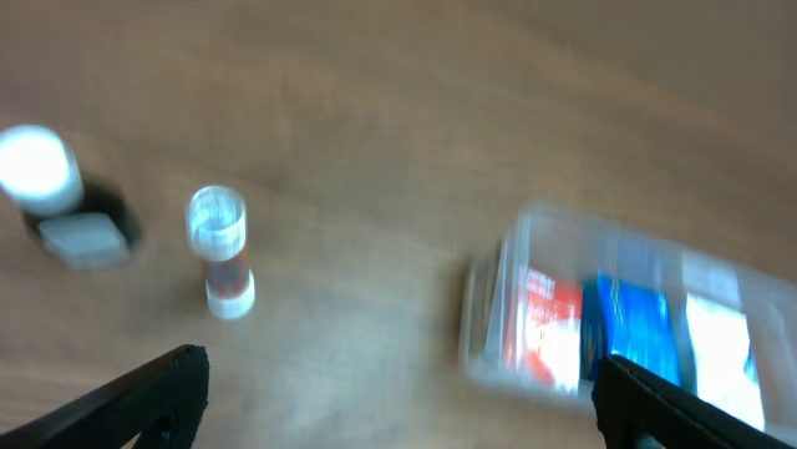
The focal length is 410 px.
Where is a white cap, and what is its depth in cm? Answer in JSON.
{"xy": [228, 307], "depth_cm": 29.3}
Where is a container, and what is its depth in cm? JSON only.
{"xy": [579, 250], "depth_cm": 35.5}
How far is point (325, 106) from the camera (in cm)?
40.4
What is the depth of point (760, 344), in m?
0.44
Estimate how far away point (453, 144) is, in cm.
43.7
